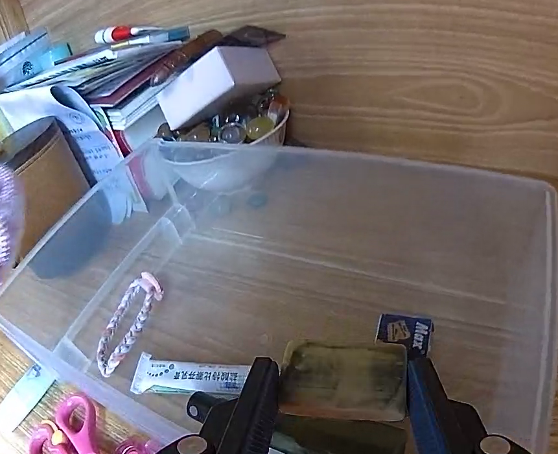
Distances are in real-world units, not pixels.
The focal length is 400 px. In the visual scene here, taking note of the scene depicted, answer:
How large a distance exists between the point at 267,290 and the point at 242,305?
0.058 ft

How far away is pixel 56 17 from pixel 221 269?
0.387 metres

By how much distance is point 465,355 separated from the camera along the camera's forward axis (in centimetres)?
17.8

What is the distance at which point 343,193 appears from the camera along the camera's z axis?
0.222 metres

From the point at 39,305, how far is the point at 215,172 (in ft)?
0.479

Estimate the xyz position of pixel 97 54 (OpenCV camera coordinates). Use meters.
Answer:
(-0.141, -0.133, 0.264)

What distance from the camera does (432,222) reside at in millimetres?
204

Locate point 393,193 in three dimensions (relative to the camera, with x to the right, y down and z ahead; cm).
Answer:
(5.9, -1.8, 20.4)

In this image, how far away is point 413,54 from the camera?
0.872 ft

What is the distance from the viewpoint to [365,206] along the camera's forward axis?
221 millimetres

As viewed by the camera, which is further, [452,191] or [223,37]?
[223,37]

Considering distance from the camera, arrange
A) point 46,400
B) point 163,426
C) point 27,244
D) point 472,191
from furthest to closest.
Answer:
point 27,244 → point 46,400 → point 472,191 → point 163,426

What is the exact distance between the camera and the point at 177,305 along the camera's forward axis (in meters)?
0.252

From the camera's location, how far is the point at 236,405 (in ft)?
0.296

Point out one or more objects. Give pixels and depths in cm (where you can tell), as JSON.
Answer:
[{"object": "white sachet", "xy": [192, 374], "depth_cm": 19.0}, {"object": "small blue box", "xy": [406, 332], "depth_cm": 18.5}, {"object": "dark bottle box", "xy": [347, 452], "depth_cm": 12.0}, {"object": "open clear plastic bin", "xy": [548, 296]}, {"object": "braided bracelet", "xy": [130, 322]}]

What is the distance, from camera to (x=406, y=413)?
101mm

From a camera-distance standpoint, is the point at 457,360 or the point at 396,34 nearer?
the point at 457,360

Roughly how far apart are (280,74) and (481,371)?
0.273 metres
